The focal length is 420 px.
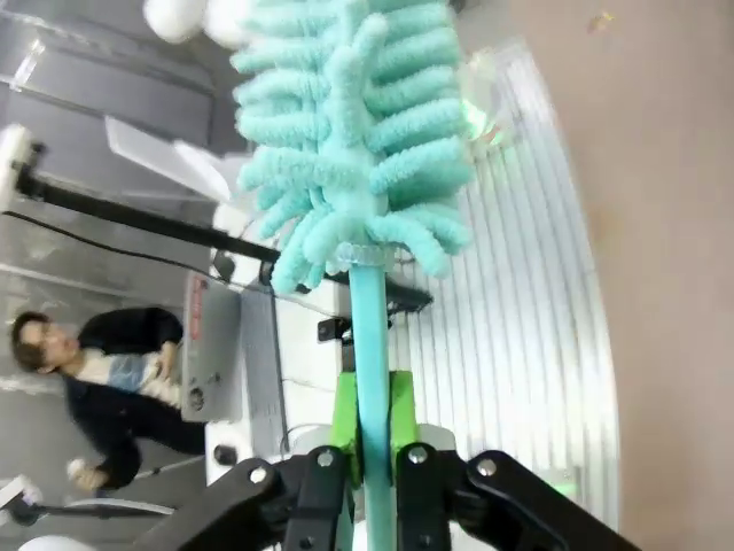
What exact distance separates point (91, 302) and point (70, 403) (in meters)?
1.348

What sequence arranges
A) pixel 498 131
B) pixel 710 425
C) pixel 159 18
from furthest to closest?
pixel 498 131
pixel 159 18
pixel 710 425

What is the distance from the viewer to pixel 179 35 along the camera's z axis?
0.589 metres

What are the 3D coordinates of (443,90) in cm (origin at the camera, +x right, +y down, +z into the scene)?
(1.9, -5.0, 9.8)

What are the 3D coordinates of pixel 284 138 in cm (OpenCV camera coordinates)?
(-2.2, -3.8, 10.3)

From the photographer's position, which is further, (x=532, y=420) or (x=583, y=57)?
(x=532, y=420)

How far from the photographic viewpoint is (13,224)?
6.778ft

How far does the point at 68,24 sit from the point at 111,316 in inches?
121.63

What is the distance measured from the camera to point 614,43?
0.460m

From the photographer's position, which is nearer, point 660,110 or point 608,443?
point 660,110

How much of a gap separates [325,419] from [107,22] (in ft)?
13.185

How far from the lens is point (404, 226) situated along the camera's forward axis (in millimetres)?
102

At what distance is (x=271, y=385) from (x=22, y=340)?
98.6cm

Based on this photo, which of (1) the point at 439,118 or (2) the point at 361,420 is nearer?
(1) the point at 439,118

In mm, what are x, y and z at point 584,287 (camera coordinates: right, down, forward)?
(341, 7, 593)

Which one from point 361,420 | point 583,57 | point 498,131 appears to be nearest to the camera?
point 361,420

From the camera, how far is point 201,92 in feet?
11.475

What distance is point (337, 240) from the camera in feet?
0.330

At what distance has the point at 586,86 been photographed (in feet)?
1.609

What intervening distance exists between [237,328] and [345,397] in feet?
3.242

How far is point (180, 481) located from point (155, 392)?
1.071m

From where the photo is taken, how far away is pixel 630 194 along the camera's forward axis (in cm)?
43.3

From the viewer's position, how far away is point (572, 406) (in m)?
0.564
